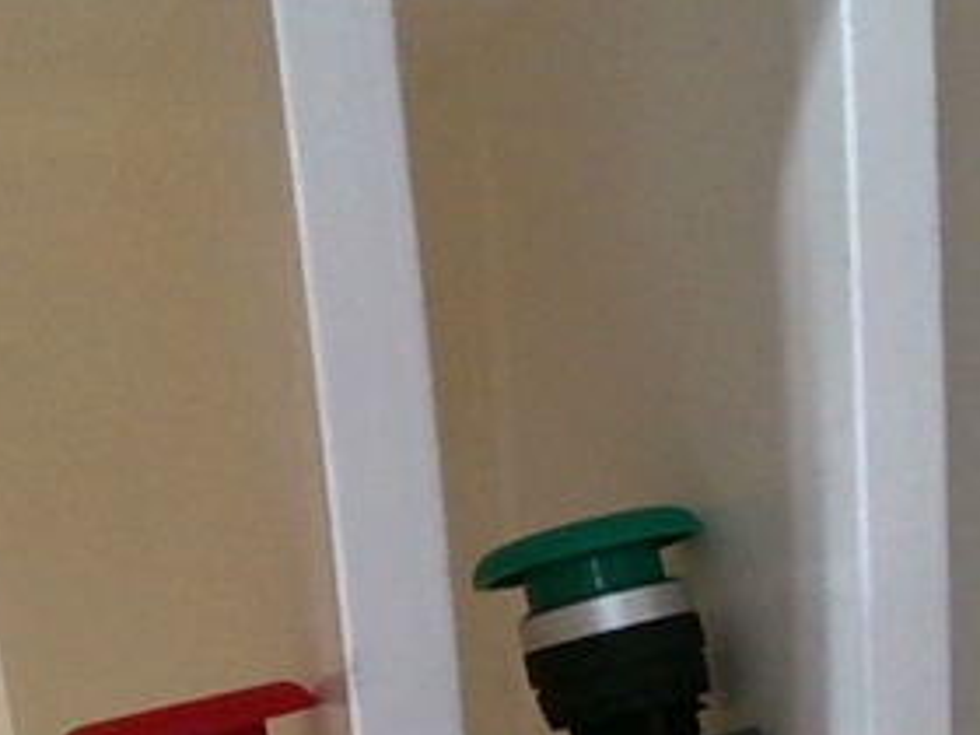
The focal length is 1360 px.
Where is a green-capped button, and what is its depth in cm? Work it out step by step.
Position in the image: (610, 554)
Endpoints: (478, 586), (699, 531)
Span in pixels = √((699 - 478)² + (586 - 531)²) = 228 px
Real span ≈ 3.7 cm
Depth = focal length · real span / span in pixels = 1360 · 3.7 / 228 = 22.1 cm
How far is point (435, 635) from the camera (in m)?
0.142
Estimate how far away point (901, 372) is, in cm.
16.6
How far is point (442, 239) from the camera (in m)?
0.314
